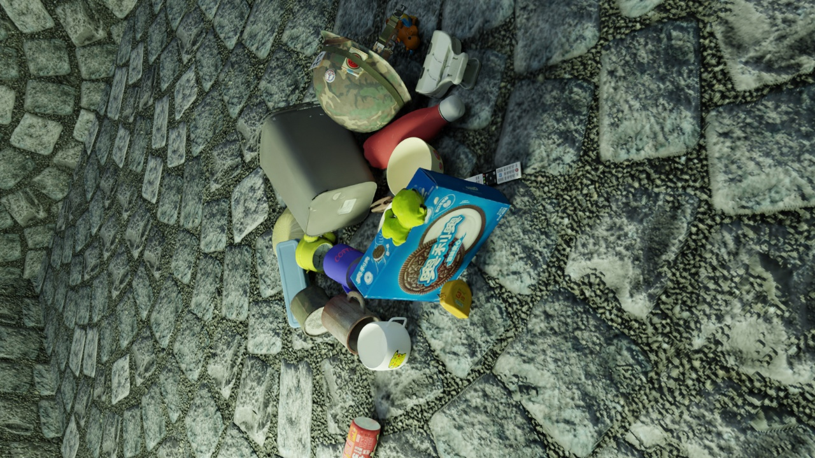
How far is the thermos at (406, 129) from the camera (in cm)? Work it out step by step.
Edge pixels: (366, 160), (460, 98)
Actual span parallel to the image plane ≈ 22.0 cm
Apparent span = √((460 − 366)² + (160 − 98)²) = 113 px
Focal length ≈ 580 px
Distance = focal length × actual span ÷ apparent span = 580 × 22.0 ÷ 113 = 112.9 cm
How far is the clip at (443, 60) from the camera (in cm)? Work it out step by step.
Edge pixels: (448, 34), (428, 96)
Actual span parallel to the image plane ≈ 12.6 cm
Apparent span = √((448 − 428)² + (96 − 34)²) = 65 px
Distance = focal length × actual span ÷ apparent span = 580 × 12.6 ÷ 65 = 112.4 cm
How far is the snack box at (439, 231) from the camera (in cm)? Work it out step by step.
Edge pixels: (464, 179), (377, 299)
Actual span parallel to the image plane ≈ 25.4 cm
Apparent span = √((464 − 377)² + (299 − 179)²) = 148 px
Distance = focal length × actual span ÷ apparent span = 580 × 25.4 ÷ 148 = 99.5 cm
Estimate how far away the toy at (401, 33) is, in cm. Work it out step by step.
Edge pixels: (408, 14), (409, 54)
Actual span parallel to the image plane ≈ 8.4 cm
Apparent span = √((409 − 408)² + (54 − 14)²) = 40 px
Distance = focal length × actual span ÷ apparent span = 580 × 8.4 ÷ 40 = 121.8 cm
